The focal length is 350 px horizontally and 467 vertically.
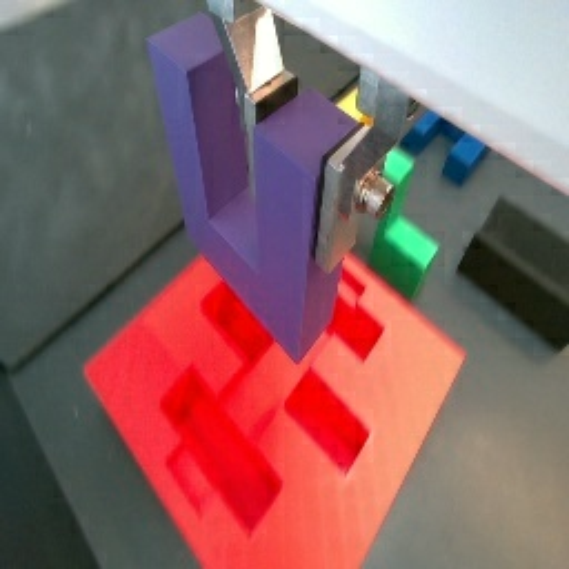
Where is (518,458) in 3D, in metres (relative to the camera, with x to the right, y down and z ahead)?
(0.218, 0.117, 0.312)

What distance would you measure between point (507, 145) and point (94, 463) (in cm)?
34.2

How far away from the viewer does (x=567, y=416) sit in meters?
0.331

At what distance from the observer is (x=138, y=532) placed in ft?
0.916

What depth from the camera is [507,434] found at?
322mm

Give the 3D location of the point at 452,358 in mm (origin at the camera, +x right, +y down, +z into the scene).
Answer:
(149, 46, 296)

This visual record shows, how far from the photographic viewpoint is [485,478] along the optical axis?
0.995 feet

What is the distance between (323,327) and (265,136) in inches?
3.86

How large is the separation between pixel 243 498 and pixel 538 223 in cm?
39.5

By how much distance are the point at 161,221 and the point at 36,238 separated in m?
0.125

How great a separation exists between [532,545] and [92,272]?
1.476ft

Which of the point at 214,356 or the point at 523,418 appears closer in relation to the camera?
the point at 214,356

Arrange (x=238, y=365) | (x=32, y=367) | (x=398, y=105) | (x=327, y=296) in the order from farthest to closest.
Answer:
(x=32, y=367) → (x=238, y=365) → (x=327, y=296) → (x=398, y=105)

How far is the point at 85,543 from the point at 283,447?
0.555 ft

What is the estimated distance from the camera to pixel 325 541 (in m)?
0.233

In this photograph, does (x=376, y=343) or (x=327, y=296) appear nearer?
(x=327, y=296)

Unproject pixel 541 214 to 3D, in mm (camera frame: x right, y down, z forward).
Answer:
(348, -72, 455)

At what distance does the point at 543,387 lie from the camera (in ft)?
1.127

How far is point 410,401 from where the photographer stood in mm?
279

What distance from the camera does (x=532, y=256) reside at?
403mm

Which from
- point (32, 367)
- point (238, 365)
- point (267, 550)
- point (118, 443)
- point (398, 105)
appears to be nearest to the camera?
point (398, 105)

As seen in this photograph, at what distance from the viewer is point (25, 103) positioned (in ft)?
1.103

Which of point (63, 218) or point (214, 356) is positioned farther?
point (63, 218)
